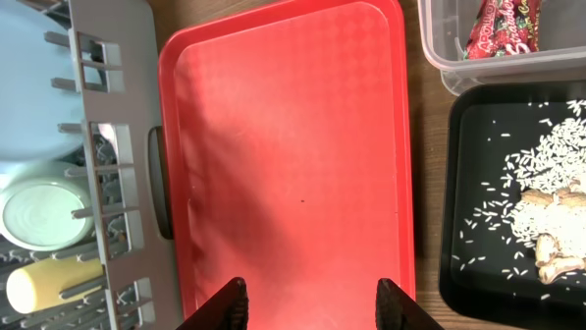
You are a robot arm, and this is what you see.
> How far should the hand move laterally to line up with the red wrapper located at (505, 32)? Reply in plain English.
Roughly 14.7 cm to the right for the red wrapper located at (505, 32).
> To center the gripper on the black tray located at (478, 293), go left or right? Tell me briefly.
Looks like right.
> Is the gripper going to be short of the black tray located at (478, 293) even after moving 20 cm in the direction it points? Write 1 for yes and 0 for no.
0
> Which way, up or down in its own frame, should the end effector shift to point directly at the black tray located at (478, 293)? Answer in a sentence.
To aim directly at the black tray located at (478, 293), the end effector must shift, in its own frame, down.
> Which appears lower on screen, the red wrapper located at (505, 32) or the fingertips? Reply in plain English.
In the 2D image, the fingertips appear lower than the red wrapper located at (505, 32).
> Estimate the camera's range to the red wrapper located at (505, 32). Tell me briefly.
24.0 cm.
